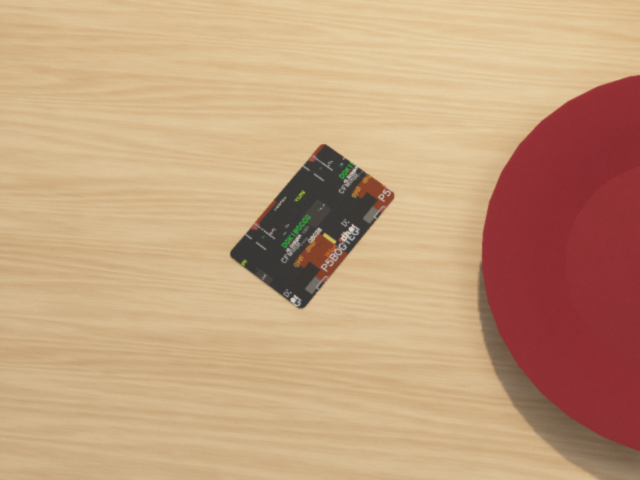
Give me the depth of point <135, 244>. (in inches) Number only.
30.0
Report the depth value at the card at <312, 225>. (in inches) Number only.
29.8
Depth to point <273, 66>, please. (in inches) Number only.
31.2
how far away is point <629, 136> from the camera in this shot
(in inches) Number only.
29.5
